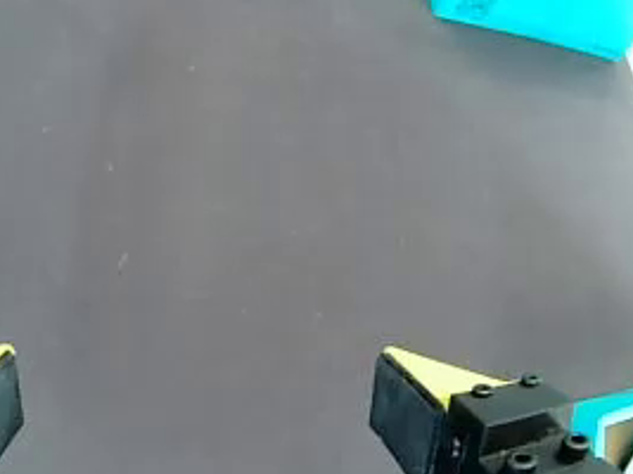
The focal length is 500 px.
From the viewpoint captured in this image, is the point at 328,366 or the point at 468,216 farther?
the point at 468,216

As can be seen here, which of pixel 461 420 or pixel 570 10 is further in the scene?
pixel 570 10

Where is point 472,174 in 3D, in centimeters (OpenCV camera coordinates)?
(15.0, -5.5, 45.6)

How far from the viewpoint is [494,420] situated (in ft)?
0.248

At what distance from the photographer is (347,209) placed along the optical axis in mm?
414

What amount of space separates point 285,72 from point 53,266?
10.48 inches

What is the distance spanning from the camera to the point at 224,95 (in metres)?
0.418

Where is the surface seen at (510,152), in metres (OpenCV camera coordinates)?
(0.200, -0.078, 0.476)

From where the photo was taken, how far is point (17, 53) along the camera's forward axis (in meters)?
0.383

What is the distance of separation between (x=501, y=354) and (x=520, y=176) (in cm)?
17.3

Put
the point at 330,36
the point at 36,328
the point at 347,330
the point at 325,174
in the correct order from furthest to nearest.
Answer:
1. the point at 330,36
2. the point at 325,174
3. the point at 347,330
4. the point at 36,328

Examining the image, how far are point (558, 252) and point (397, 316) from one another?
19.0 cm

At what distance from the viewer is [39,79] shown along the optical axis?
1.251 ft

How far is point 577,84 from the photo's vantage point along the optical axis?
0.538 meters

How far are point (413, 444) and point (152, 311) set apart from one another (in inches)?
11.43

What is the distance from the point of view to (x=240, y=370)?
14.04 inches

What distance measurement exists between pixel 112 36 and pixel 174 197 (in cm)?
17.7

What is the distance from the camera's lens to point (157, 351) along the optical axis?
0.345 metres

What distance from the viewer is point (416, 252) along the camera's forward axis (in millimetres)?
418

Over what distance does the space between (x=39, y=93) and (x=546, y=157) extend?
0.505 metres

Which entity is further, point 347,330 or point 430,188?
point 430,188

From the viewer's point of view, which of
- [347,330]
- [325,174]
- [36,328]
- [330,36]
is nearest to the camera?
[36,328]

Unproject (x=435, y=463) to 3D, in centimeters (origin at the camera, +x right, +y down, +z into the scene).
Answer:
(2.5, 4.4, 8.9)
